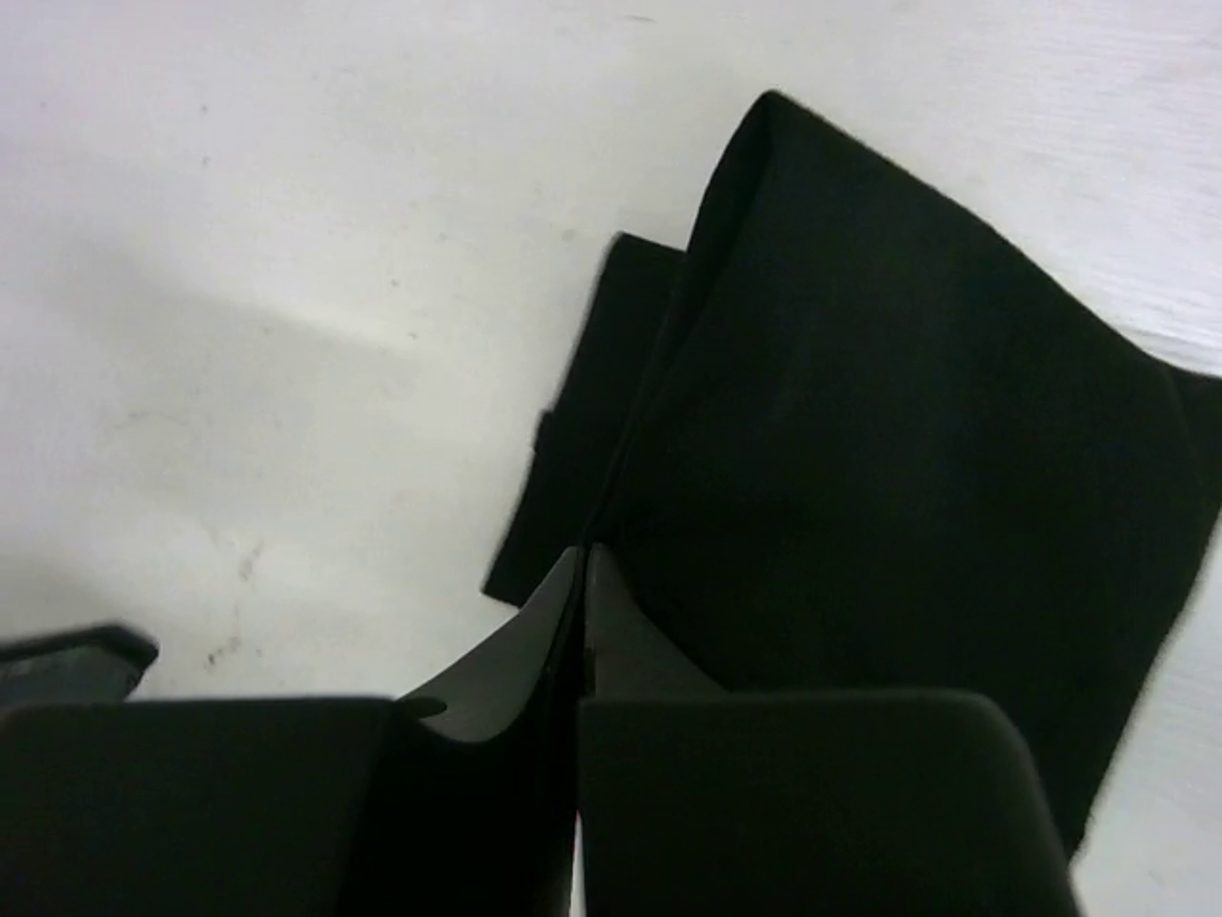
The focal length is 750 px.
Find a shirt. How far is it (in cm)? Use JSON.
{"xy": [898, 423], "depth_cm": 25.5}
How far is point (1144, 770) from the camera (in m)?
0.244
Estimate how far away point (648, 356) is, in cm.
27.9
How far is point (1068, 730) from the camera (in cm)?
24.1
